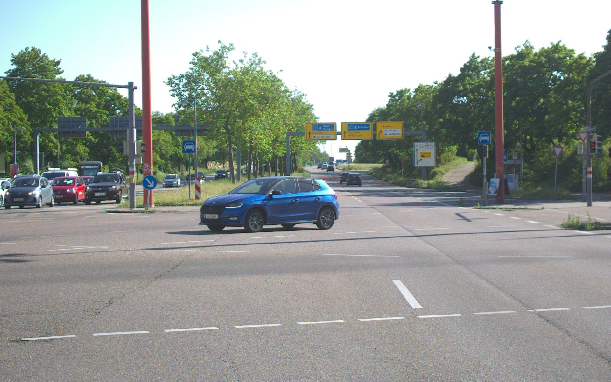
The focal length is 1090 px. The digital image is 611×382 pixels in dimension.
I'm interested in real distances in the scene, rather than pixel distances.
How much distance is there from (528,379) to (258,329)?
3.33 m

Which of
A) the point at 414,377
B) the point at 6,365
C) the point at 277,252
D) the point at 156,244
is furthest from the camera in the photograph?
the point at 156,244

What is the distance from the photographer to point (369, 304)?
13.0 m

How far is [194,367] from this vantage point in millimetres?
8899

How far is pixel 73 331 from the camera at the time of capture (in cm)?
1078

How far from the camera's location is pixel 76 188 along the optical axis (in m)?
57.1

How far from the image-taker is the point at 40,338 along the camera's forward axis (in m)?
10.4

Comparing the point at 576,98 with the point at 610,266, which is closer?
the point at 610,266

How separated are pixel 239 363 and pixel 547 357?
2644 mm

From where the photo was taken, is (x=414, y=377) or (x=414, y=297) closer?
(x=414, y=377)

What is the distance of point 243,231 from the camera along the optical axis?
28.2 meters

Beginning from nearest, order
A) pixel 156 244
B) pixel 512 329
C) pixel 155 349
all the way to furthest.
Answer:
pixel 155 349, pixel 512 329, pixel 156 244

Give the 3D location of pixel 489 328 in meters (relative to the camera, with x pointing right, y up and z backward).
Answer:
(1.91, -1.44, -11.16)

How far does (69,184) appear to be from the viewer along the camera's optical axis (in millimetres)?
57252

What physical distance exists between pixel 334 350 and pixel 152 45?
3959 centimetres

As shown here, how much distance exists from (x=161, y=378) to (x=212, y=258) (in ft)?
36.5

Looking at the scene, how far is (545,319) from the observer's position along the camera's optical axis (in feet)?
38.9

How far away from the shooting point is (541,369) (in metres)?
8.79

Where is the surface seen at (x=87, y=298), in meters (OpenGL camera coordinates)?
(-2.65, -1.36, -13.33)

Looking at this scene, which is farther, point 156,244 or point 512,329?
point 156,244

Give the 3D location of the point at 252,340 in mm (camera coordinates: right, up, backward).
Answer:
(-481, -1435, -10254)

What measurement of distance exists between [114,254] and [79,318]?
886 cm

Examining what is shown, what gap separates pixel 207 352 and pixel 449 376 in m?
2.32
